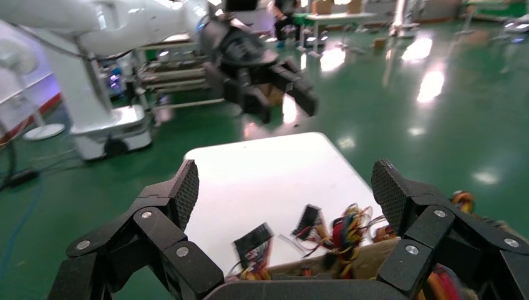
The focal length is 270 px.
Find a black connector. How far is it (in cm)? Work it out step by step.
Pixel: (311, 214)
Edges: (298, 238), (315, 206)
Apparent size = √((315 − 298)² + (238 − 206)²) = 36 px
Actual size ≈ 5.2 cm
Distance from the camera = focal length × actual size ÷ apparent size = 270 × 5.2 ÷ 36 = 39.0 cm
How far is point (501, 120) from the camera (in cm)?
272.7
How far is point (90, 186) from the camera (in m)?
2.002
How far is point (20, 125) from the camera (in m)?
2.910
